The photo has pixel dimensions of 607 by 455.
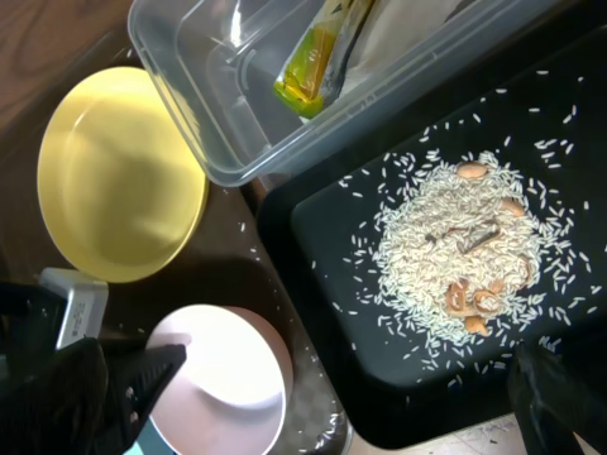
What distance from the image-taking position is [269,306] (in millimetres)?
324

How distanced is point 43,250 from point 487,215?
40.7 centimetres

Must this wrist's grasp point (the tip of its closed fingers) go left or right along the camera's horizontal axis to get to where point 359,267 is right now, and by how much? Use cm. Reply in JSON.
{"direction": "right", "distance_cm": 4.1}

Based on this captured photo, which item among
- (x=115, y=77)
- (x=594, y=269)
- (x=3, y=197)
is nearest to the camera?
(x=594, y=269)

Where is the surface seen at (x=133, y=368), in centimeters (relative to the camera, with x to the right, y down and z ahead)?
(-11.1, 9.2, 26.7)

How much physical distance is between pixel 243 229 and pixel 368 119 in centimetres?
13.8

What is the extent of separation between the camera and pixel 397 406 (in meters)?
0.290

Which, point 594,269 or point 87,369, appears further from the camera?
point 594,269

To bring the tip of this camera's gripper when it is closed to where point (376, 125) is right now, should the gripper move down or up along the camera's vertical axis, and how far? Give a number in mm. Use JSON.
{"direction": "up", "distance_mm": 102}

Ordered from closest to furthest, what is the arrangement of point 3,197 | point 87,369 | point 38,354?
point 87,369 → point 38,354 → point 3,197

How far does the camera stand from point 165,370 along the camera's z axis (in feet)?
0.967

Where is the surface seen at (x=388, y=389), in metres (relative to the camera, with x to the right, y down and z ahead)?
(0.061, 0.117, 0.294)

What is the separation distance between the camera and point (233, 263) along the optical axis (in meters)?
0.334

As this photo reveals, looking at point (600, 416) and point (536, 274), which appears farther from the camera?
point (536, 274)

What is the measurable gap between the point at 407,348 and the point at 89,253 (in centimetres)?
29.4

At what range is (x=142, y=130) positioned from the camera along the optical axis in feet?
1.182

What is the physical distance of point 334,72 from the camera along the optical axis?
0.262 meters

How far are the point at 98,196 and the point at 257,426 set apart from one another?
0.815 feet

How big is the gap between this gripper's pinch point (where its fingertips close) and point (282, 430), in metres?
0.261

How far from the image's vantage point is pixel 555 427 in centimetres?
8.2

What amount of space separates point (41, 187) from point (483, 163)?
0.383m

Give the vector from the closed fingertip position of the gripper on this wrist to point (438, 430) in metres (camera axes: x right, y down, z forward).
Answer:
(0.084, 0.092, 0.160)

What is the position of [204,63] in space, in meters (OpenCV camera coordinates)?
(-0.072, -0.118, 0.294)

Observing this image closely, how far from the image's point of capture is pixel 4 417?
0.214 feet

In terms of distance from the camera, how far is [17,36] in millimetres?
415

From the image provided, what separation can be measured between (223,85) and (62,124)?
17.4 centimetres
